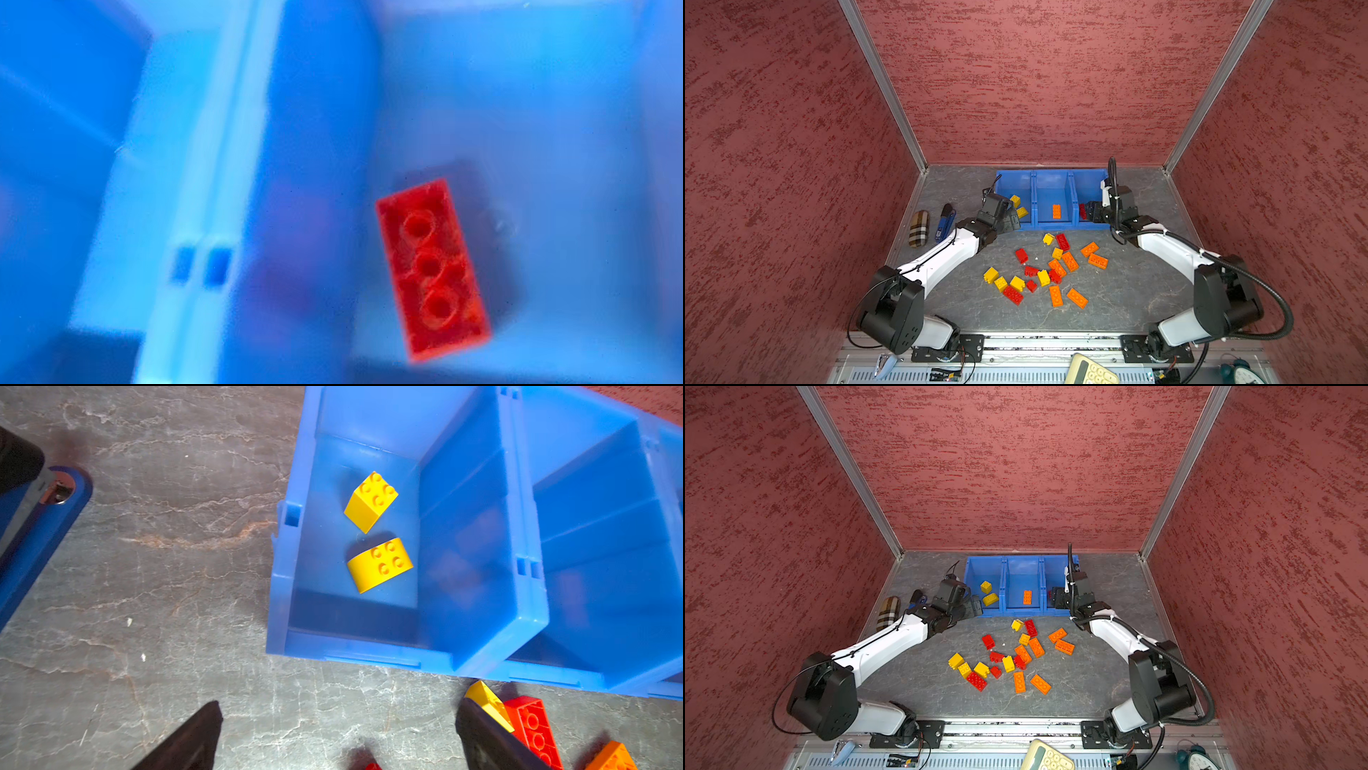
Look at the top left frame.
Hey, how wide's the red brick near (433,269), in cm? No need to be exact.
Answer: 3 cm
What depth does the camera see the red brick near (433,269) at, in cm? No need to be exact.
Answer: 22 cm
